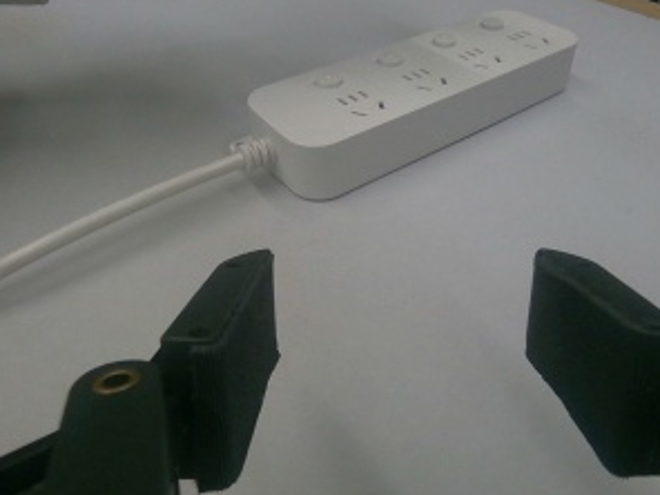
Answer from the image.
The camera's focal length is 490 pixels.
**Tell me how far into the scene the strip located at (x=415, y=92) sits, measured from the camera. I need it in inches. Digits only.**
9.6

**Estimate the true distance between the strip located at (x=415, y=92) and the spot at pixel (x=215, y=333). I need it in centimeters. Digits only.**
20.5

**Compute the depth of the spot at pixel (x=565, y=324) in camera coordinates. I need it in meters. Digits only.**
0.088

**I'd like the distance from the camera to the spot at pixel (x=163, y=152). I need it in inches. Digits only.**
10.5

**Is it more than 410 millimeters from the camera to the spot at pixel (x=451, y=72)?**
no

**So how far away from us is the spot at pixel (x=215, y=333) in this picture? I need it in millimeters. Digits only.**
71

